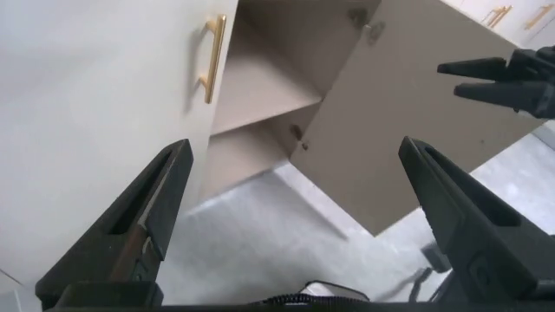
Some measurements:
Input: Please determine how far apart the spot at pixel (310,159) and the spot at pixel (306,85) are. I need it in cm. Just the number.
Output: 25.4
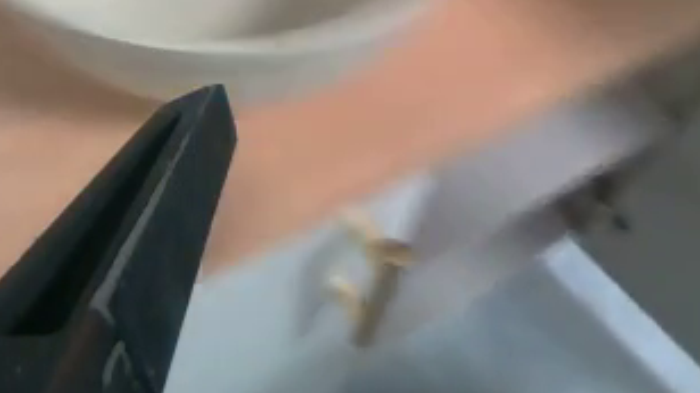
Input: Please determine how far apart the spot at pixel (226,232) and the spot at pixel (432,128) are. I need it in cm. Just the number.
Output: 7.5
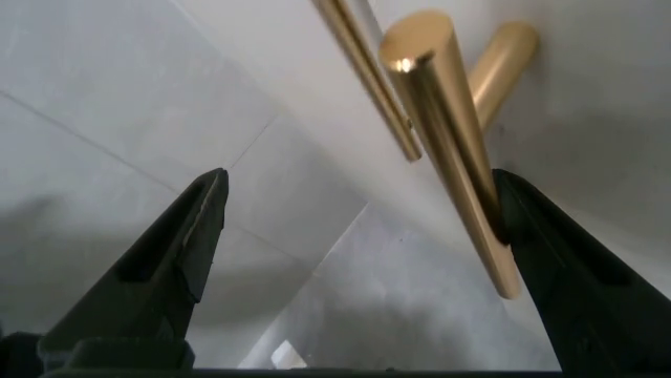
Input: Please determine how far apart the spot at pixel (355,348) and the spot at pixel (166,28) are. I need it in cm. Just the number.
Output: 70.5
